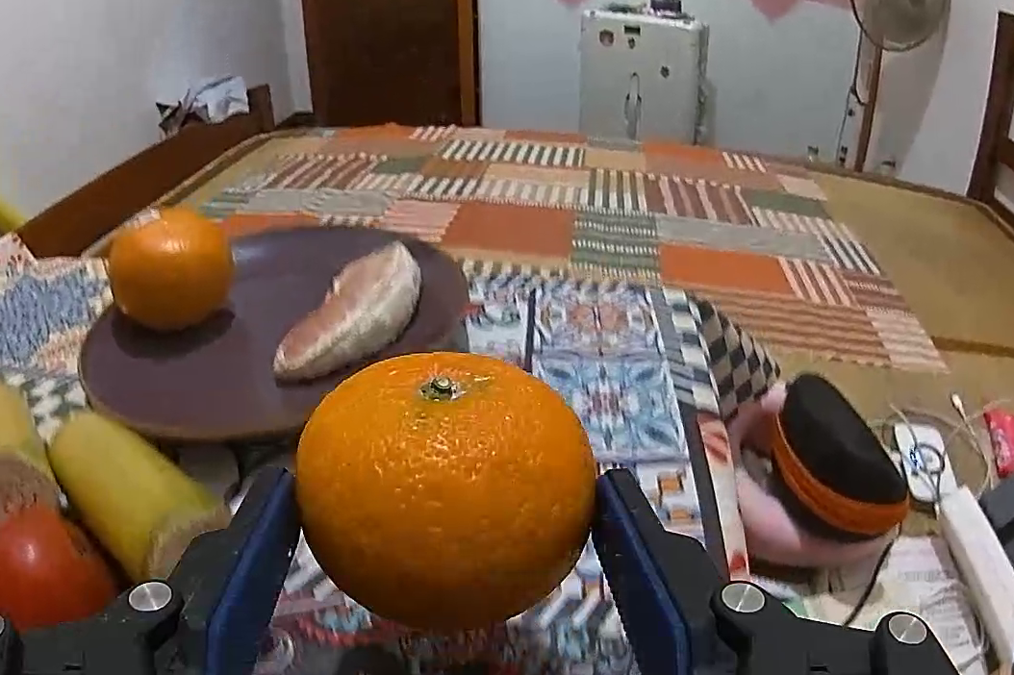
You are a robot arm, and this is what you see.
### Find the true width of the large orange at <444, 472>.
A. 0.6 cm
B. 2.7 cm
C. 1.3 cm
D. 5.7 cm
D

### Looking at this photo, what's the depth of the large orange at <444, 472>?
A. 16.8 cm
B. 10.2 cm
B

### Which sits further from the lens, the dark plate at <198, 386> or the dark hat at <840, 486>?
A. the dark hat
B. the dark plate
A

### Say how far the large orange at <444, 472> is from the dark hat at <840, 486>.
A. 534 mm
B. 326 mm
B

